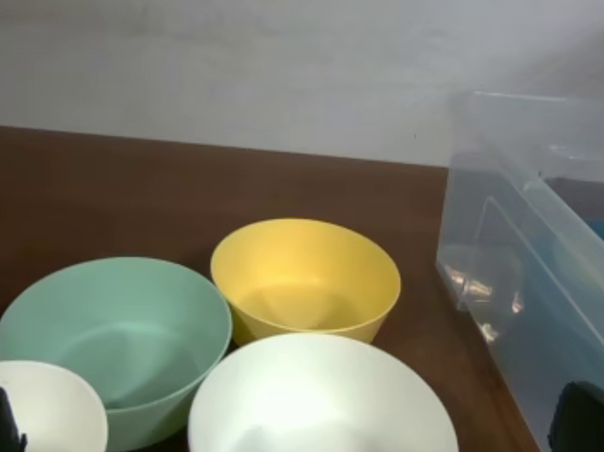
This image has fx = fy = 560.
Prompt: If a crop mistakenly cut the teal bowl near (123, 320) out of the photo, which half was kept, right or left?
Response: right

Prompt: If the two vertical halves of the frame changed places, would the teal bowl near (123, 320) be found to the left of the centre line?
Response: no

